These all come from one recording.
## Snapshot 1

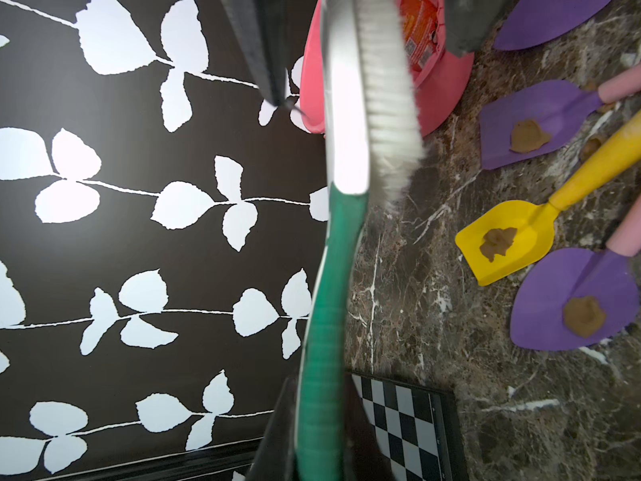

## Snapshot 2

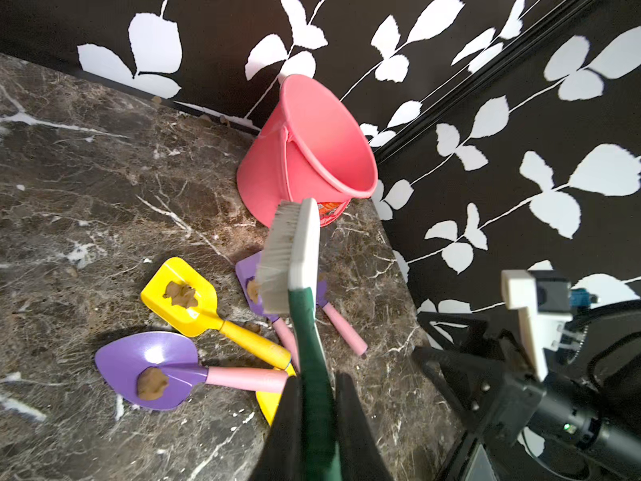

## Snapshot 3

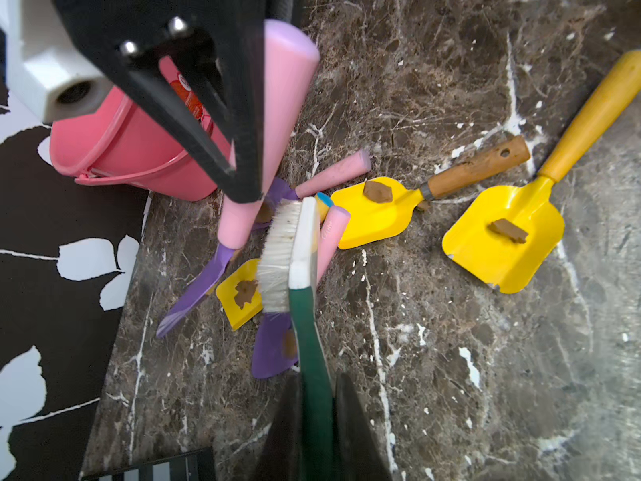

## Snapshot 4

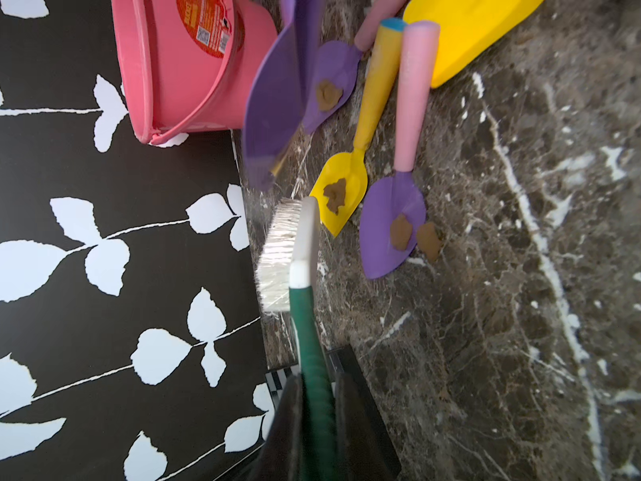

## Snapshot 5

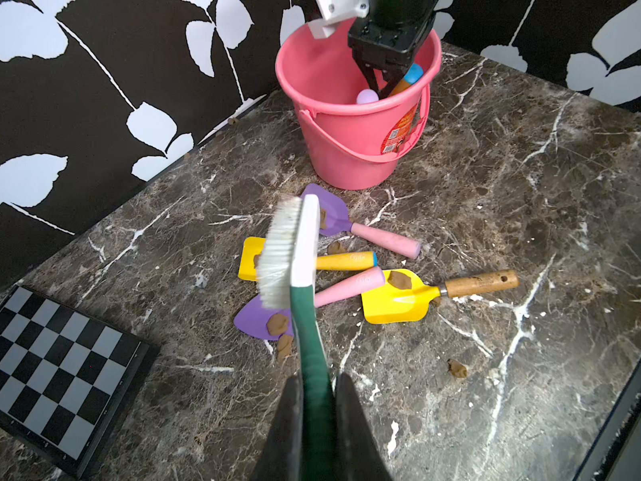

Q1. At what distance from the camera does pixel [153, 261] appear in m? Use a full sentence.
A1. The range from the camera to pixel [153, 261] is 0.45 m.

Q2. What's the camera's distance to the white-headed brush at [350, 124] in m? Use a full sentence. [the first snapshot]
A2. The camera's distance to the white-headed brush at [350, 124] comes out to 0.07 m.

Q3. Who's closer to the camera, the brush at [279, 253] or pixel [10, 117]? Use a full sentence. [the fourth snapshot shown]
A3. Of the brush at [279, 253] and pixel [10, 117], the shallower in depth is the brush at [279, 253].

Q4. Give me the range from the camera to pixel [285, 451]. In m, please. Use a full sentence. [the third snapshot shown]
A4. The distance between the lens and pixel [285, 451] is 0.06 m.

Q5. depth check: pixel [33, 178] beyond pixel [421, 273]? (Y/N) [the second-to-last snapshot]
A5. Y

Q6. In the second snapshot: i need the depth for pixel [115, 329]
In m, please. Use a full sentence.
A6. Seen from the camera, pixel [115, 329] lies at a depth of 0.28 m.

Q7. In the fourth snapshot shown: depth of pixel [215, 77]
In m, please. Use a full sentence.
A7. The scene depth at pixel [215, 77] is 0.31 m.

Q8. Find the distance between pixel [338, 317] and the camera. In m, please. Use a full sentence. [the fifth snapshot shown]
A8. The distance from the camera to pixel [338, 317] is 0.38 m.

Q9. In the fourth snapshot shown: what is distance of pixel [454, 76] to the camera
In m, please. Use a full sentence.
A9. Seen from the camera, pixel [454, 76] lies at a depth of 0.21 m.

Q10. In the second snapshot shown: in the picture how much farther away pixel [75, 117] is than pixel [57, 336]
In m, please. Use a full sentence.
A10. Behind pixel [57, 336], at a greater camera distance, sits pixel [75, 117], by 0.08 m.

